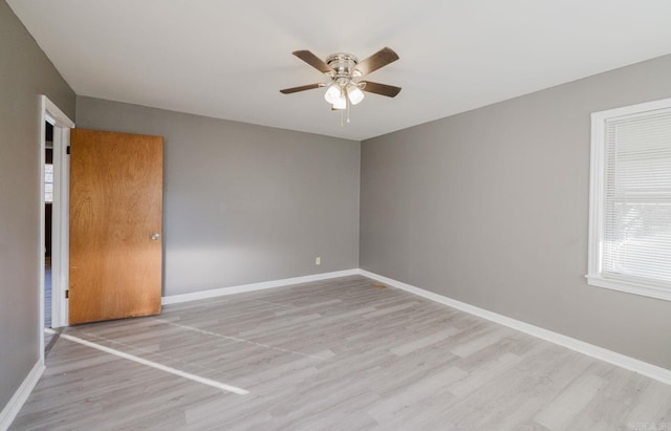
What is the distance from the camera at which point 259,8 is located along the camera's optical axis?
69.2 inches

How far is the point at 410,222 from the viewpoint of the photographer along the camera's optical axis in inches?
172

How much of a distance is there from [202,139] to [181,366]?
9.16 ft

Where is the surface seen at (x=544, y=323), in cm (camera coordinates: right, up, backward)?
(209, -108, -291)

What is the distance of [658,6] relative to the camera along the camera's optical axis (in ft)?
5.59

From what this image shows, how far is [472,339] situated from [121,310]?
3.76m

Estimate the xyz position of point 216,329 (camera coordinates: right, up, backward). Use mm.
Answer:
(-1234, -1185, -3025)

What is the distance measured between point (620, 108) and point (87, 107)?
5.26 meters

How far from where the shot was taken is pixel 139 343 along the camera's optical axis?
8.93 feet

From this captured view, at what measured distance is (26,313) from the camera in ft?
6.69

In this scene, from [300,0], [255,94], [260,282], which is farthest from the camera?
[260,282]

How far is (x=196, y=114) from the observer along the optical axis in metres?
3.88

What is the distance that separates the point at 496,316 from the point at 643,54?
2651 mm

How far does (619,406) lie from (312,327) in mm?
2430

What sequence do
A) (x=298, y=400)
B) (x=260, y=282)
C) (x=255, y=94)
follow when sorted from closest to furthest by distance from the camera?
1. (x=298, y=400)
2. (x=255, y=94)
3. (x=260, y=282)

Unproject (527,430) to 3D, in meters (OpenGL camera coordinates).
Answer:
(1.15, -1.28, -1.74)

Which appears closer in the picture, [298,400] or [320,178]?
[298,400]

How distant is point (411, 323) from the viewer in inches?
127

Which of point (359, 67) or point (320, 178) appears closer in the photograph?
point (359, 67)

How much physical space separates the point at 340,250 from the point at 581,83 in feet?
12.5

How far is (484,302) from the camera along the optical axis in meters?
3.42

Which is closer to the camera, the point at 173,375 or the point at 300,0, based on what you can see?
the point at 300,0

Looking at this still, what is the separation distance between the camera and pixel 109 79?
2791 mm
